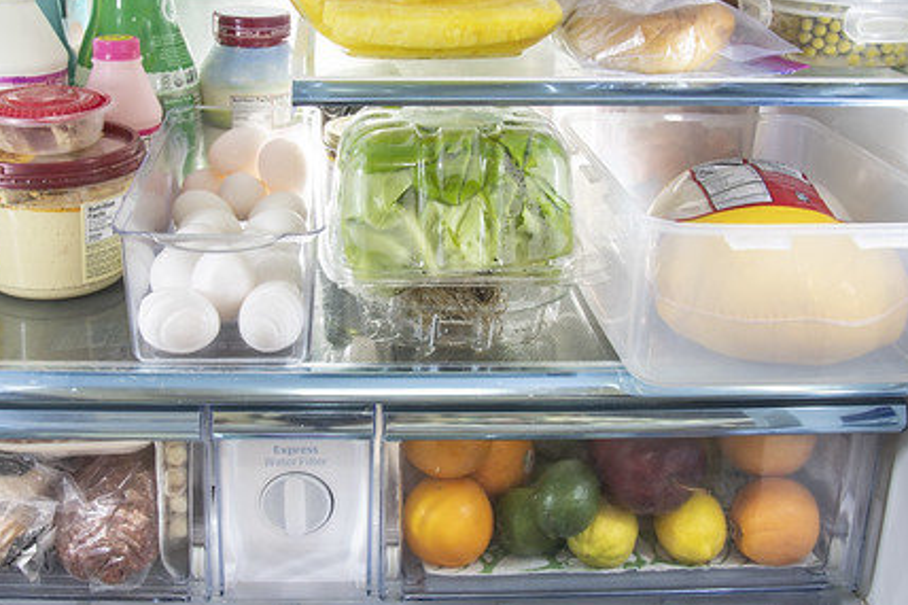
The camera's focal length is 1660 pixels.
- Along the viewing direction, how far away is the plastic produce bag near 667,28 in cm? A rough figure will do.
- 109 cm
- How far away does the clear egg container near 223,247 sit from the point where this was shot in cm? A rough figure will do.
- 111 cm
